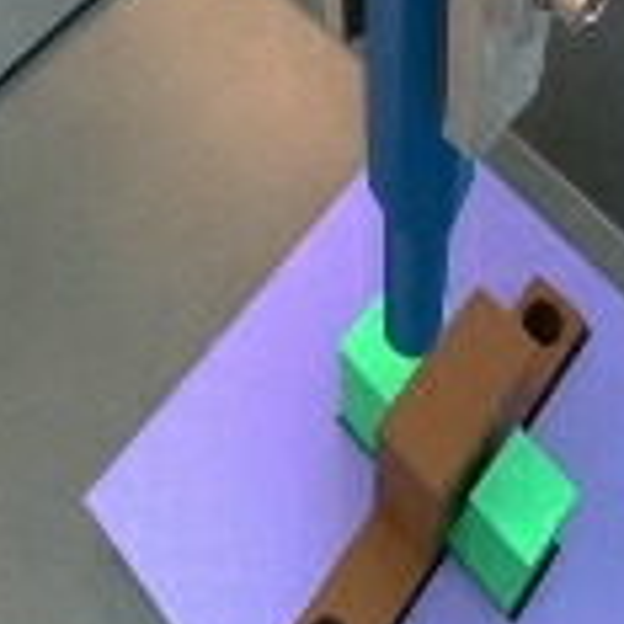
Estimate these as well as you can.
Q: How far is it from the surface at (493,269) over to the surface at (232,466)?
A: I get 15cm.
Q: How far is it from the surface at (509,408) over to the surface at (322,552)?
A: I get 10cm.
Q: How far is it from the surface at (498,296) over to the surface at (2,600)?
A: I get 27cm.
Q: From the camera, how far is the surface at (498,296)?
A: 41cm.
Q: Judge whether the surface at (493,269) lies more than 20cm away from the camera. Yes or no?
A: yes
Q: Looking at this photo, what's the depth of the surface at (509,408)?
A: 32cm or so.
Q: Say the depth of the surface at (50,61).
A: It's about 55cm away.
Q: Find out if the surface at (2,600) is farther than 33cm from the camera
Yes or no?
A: yes
